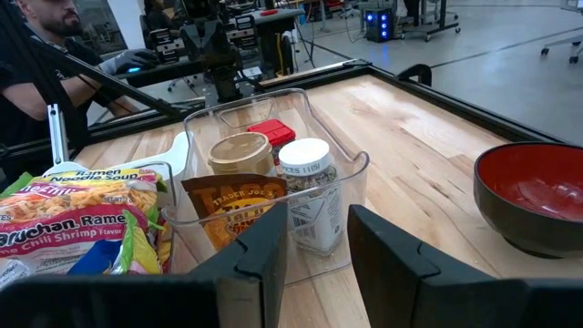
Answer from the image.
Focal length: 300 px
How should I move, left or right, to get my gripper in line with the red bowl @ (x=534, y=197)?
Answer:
right
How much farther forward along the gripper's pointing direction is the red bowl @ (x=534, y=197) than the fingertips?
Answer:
approx. 141 mm
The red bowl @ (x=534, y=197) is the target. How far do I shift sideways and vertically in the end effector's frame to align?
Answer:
right 207 mm, down 63 mm
